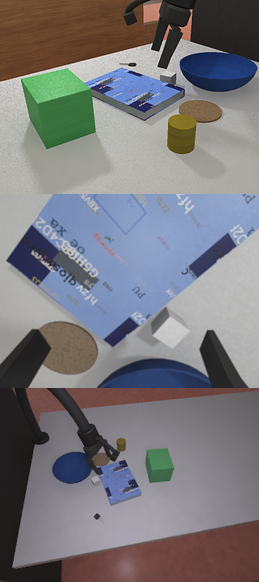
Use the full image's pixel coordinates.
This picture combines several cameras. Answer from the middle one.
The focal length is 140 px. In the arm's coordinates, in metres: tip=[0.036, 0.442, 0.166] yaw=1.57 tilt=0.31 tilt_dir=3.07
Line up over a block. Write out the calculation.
Block: pixel (169, 327)
Going straight down, the gripper lands at: (131, 303)
Gap right in the picture: about 0.042 m
Gap up in the picture: about -0.026 m
Picture right, in the arm's axes = (cos(yaw), sin(yaw)) = (cos(1.57), sin(1.57)) = (0.001, 1.000)
Picture up, in the arm's axes = (-sin(yaw), cos(yaw)) = (-1.000, 0.001)
Move = gap right * picture right + gap up * picture up = 0.042 * (0.001, 1.000) + (-0.026) * (-1.000, 0.001) = (0.026, 0.042) m
Goal = tip + move = (0.036, 0.442) + (0.026, 0.042) = (0.062, 0.484) m
Length of the move = sqrt(0.026^2 + 0.042^2) = 0.049 m
Lined up to begin with (within 0.02 m)? 0.049 >= 0.02, so no
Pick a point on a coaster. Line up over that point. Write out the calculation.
Coaster: pixel (68, 348)
Going straight down, the gripper lands at: (131, 303)
Gap right in the picture: about -0.090 m
Gap up in the picture: about -0.074 m
Picture right, in the arm's axes = (cos(yaw), sin(yaw)) = (cos(1.57), sin(1.57)) = (0.001, 1.000)
Picture up, in the arm's axes = (-sin(yaw), cos(yaw)) = (-1.000, 0.001)
Move = gap right * picture right + gap up * picture up = -0.090 * (0.001, 1.000) + (-0.074) * (-1.000, 0.001) = (0.074, -0.090) m
Goal = tip + move = (0.036, 0.442) + (0.074, -0.090) = (0.110, 0.352) m
Length of the move = sqrt(0.074^2 + (-0.090)^2) = 0.117 m
Lined up to begin with (within 0.02 m)? 0.117 >= 0.02, so no
